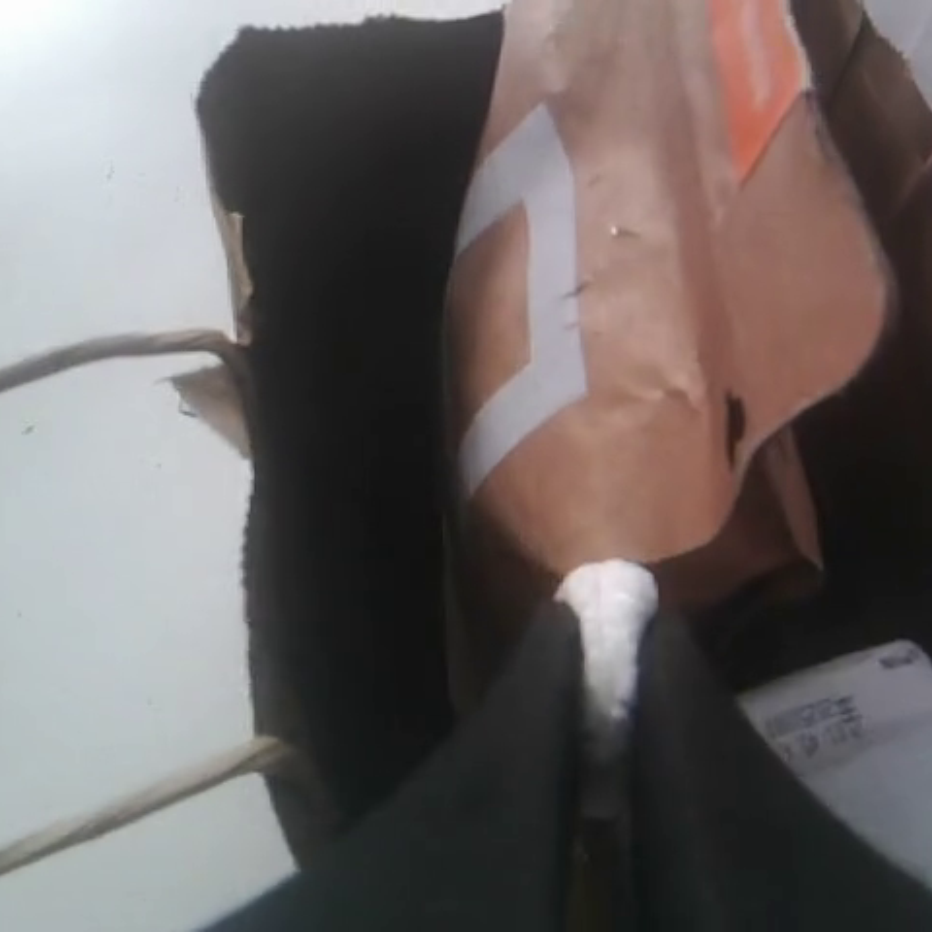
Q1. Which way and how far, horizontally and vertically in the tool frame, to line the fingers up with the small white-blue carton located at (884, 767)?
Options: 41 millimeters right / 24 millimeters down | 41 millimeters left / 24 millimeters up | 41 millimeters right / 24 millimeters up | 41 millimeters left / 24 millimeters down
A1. 41 millimeters right / 24 millimeters down

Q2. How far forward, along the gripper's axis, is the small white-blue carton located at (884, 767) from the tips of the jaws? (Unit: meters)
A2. 0.012 meters.

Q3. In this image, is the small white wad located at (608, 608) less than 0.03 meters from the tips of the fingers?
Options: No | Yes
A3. Yes

